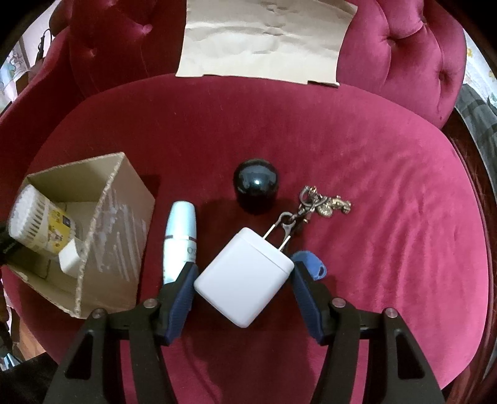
Does the black ball near x=256, y=184 span more than 0.02 metres in width?
Answer: Yes
To place the black ball near x=256, y=184 at the cardboard box near x=118, y=235, which direction across the image would it travel, left or right?
Answer: Left
